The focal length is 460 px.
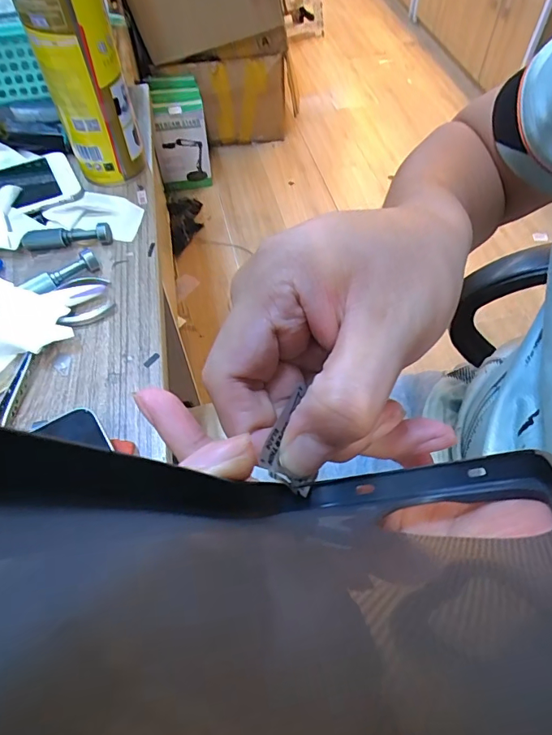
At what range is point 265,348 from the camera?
0.16 m

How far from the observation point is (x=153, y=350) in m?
0.34

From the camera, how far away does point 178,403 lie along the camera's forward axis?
6.12 inches

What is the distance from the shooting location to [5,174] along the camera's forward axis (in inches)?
18.10

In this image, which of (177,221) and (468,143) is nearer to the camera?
(468,143)

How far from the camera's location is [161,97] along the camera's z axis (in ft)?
4.83

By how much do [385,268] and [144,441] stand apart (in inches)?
8.06

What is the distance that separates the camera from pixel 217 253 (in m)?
1.50

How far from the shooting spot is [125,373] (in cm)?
33.4

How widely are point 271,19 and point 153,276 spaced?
192.8 cm

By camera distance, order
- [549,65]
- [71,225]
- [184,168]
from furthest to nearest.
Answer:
[184,168] > [71,225] > [549,65]

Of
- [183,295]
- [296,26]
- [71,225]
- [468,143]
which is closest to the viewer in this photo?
[468,143]

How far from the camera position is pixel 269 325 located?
16.1cm

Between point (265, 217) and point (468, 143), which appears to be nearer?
point (468, 143)

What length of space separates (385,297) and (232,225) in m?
1.44

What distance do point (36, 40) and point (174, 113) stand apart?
3.984 feet

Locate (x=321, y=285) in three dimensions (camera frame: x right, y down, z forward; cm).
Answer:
(1.6, -2.8, 16.1)

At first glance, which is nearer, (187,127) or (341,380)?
(341,380)

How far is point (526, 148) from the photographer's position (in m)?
0.30

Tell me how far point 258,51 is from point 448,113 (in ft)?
3.38

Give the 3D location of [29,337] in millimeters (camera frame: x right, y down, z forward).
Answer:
(-177, -22, 333)

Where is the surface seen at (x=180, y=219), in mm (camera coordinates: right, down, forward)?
(-301, -468, 1467)

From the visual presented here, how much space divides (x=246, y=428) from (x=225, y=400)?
0.01 meters
